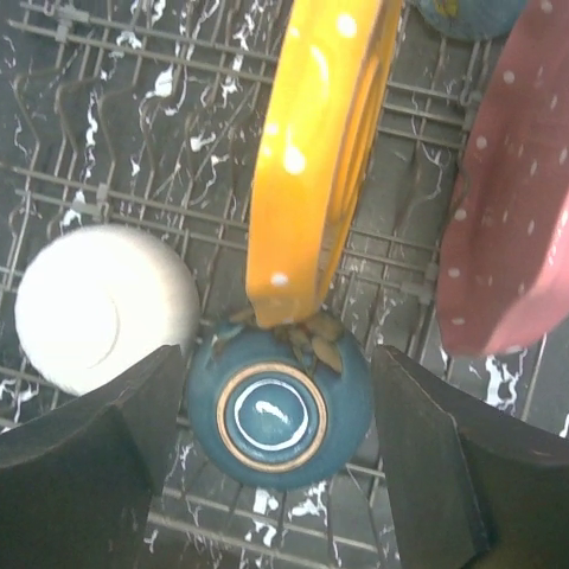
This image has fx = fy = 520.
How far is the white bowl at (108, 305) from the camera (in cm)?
30.6
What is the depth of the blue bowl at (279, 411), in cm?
29.2
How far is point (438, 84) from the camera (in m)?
0.349
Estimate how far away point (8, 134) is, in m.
0.374
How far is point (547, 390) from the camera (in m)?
0.344
